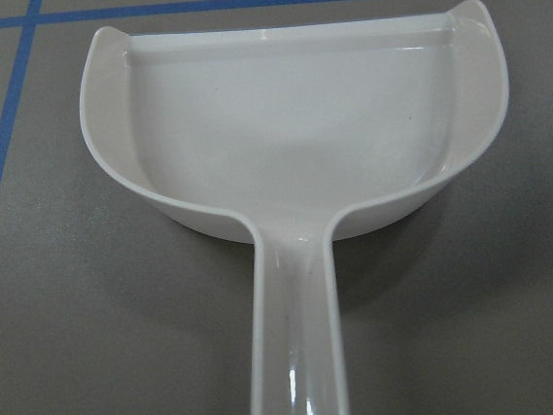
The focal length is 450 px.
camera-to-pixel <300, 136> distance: 25.7 cm
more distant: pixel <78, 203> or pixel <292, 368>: Pixel <78, 203>
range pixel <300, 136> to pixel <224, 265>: 8.4 cm
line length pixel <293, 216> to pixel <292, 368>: 9.6 cm
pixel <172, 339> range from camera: 22.5 cm
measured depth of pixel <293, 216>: 23.6 cm
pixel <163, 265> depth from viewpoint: 24.1 cm
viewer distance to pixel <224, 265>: 23.9 cm
